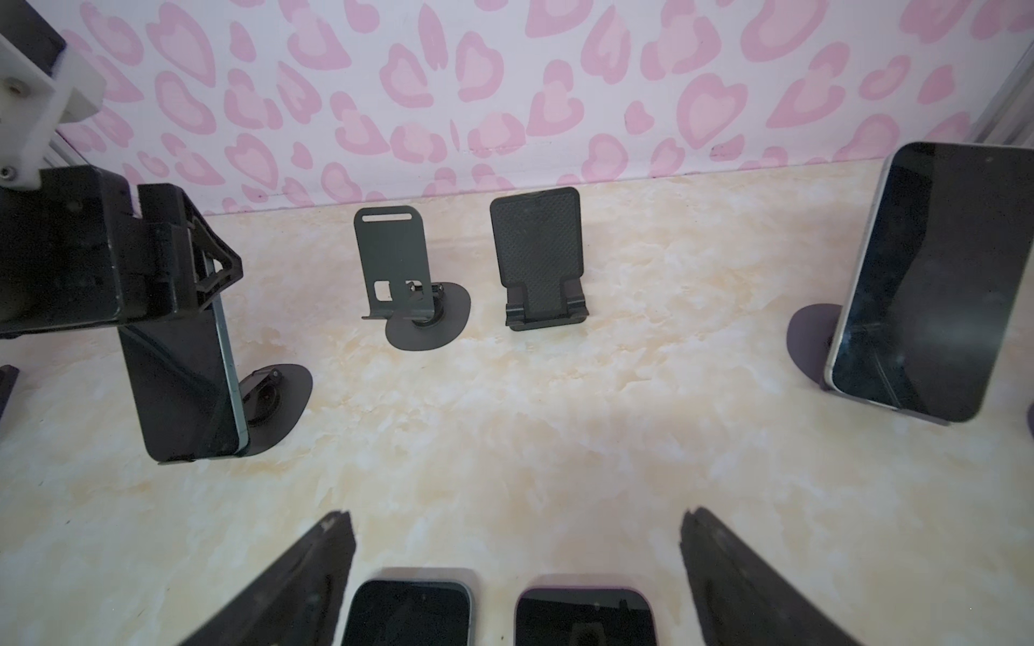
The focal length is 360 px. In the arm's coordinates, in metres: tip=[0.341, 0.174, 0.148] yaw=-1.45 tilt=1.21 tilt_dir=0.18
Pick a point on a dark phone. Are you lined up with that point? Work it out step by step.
Dark phone: pixel (917, 344)
Spot straight below the gripper: (551, 604)
Error right in the image: about 0.226 m
Error up in the image: about 0.106 m
Image right, in the arm's axes = (cos(yaw), sin(yaw)) = (cos(-1.45), sin(-1.45)) = (0.121, -0.993)
Image up, in the arm's axes = (-sin(yaw), cos(yaw)) = (0.993, 0.121)
Move = error right * image right + error up * image up = 0.226 * (0.121, -0.993) + 0.106 * (0.993, 0.121) = (0.133, -0.212) m
New position = tip + move = (0.341, 0.174) + (0.133, -0.212) = (0.474, -0.038) m
Distance to move = sqrt(0.133^2 + (-0.212)^2) = 0.250 m
Lined up (within 0.02 m)? 0.250 >= 0.02, so no
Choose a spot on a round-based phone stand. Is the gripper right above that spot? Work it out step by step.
Round-based phone stand: pixel (813, 321)
Spot straight below the gripper: (551, 604)
Error right in the image: about 0.217 m
Error up in the image: about 0.165 m
Image right, in the arm's axes = (cos(yaw), sin(yaw)) = (cos(-1.45), sin(-1.45)) = (0.121, -0.993)
Image up, in the arm's axes = (-sin(yaw), cos(yaw)) = (0.993, 0.121)
Move = error right * image right + error up * image up = 0.217 * (0.121, -0.993) + 0.165 * (0.993, 0.121) = (0.190, -0.196) m
New position = tip + move = (0.341, 0.174) + (0.190, -0.196) = (0.531, -0.022) m
Distance to move = sqrt(0.190^2 + (-0.196)^2) = 0.273 m
Lined up (within 0.02 m)? 0.273 >= 0.02, so no
